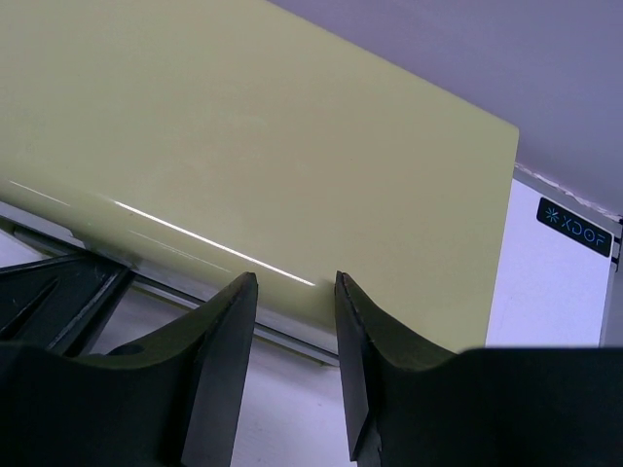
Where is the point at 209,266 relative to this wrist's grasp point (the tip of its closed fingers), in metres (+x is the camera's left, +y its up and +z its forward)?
(0.034, 0.006, 0.002)

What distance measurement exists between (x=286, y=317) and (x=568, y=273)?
423 mm

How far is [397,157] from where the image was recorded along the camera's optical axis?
0.181 m

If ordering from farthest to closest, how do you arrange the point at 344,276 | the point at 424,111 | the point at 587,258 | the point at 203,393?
the point at 587,258, the point at 424,111, the point at 344,276, the point at 203,393

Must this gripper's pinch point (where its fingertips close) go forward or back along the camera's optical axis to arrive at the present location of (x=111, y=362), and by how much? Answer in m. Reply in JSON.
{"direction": "back", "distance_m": 0.086}

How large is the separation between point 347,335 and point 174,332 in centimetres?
4.7

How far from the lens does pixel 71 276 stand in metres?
0.185

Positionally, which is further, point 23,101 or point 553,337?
point 553,337

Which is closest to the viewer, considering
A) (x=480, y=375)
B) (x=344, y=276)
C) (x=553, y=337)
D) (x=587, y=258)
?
(x=480, y=375)

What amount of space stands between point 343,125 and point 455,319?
10.2 cm

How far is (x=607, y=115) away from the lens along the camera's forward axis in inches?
14.52

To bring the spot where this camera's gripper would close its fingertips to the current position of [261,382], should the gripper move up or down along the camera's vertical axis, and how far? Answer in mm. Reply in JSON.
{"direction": "down", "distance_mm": 112}

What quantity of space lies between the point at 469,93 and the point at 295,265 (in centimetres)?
35.3

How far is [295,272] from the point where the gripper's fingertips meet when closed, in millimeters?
9

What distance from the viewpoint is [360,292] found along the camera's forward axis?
12.1cm

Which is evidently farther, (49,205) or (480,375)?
(49,205)

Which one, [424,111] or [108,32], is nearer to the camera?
[108,32]

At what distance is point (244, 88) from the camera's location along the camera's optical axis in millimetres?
173

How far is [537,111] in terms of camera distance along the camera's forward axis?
398mm

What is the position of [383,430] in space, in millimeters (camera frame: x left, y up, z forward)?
(-12, -33, 65)

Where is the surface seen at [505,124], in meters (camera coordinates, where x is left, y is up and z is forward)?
(-0.104, 0.062, 0.203)

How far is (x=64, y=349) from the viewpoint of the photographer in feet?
0.574

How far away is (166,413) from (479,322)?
0.490 ft

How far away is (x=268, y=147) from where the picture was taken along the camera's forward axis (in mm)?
168

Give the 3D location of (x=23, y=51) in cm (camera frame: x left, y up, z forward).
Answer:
(11.9, 7.8, 15.6)

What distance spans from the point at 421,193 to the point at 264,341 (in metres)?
0.227

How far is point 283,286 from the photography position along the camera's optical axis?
15.6 cm
